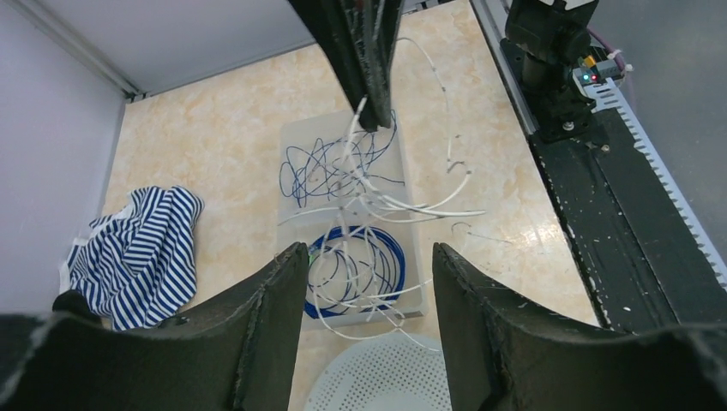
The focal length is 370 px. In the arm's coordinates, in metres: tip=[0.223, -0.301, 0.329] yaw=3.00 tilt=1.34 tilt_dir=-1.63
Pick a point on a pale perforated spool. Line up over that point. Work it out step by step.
Pale perforated spool: pixel (387, 374)
Going straight down, the gripper lands at: (456, 340)
Gap right in the image ≈ -0.064 m
Gap up in the image ≈ -0.036 m
Image right, in the arm's axes = (cos(yaw), sin(yaw)) = (cos(3.00), sin(3.00)) = (-0.990, 0.141)
Image up, in the arm's axes = (-sin(yaw), cos(yaw)) = (-0.141, -0.990)
Move = gap right * image right + gap up * image up = -0.064 * (-0.990, 0.141) + (-0.036) * (-0.141, -0.990) = (0.068, 0.027) m
Target = tip + move = (0.223, -0.301) + (0.068, 0.027) = (0.291, -0.274) m
Length of the move = sqrt(0.068^2 + 0.027^2) = 0.073 m
Lined up already (within 0.02 m)? 0.073 >= 0.02, so no
